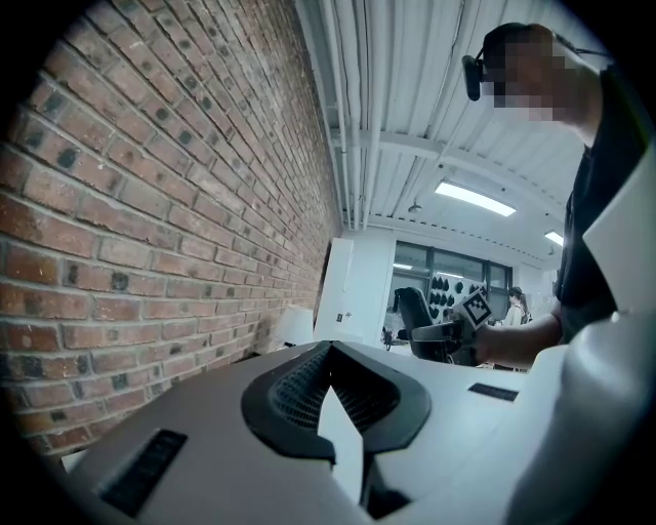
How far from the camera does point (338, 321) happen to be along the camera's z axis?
2453 millimetres

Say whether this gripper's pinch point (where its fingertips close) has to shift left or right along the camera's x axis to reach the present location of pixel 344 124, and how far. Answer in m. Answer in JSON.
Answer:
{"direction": "right", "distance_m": 0.144}

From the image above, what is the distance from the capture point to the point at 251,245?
605 mm

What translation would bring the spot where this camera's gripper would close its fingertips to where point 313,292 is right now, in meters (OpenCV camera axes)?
(-0.171, 0.303, 1.652)

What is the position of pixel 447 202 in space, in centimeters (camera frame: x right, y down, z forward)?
(209.2, -103.9, 220.1)

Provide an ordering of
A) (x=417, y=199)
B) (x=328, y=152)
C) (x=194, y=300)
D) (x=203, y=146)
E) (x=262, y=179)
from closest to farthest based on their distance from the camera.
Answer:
(x=203, y=146)
(x=194, y=300)
(x=262, y=179)
(x=328, y=152)
(x=417, y=199)

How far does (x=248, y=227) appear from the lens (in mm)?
567

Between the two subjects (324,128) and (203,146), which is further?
(324,128)

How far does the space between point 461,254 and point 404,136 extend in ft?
11.369

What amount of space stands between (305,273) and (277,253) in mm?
585

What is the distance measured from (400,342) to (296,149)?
3.376m

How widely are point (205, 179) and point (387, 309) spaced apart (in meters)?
3.335

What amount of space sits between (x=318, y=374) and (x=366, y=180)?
239.3 centimetres

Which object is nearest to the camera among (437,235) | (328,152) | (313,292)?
(328,152)

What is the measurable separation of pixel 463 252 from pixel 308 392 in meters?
4.673

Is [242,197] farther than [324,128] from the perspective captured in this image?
No

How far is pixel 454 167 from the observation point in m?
1.438

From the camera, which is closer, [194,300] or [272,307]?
[194,300]

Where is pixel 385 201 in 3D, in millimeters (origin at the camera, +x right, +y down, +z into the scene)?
(1079, -1116, 2640)

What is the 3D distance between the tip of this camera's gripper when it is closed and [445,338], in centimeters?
27.0

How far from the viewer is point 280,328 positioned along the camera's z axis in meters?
0.752

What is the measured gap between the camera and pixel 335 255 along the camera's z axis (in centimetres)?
201.2

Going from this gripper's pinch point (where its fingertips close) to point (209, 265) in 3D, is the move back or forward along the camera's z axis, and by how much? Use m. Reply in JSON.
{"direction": "forward", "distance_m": 0.305}

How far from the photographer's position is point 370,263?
117.42 inches

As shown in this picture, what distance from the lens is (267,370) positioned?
68 millimetres

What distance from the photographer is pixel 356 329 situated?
2661mm

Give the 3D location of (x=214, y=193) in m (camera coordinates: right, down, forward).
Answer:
(-0.335, -0.205, 0.380)
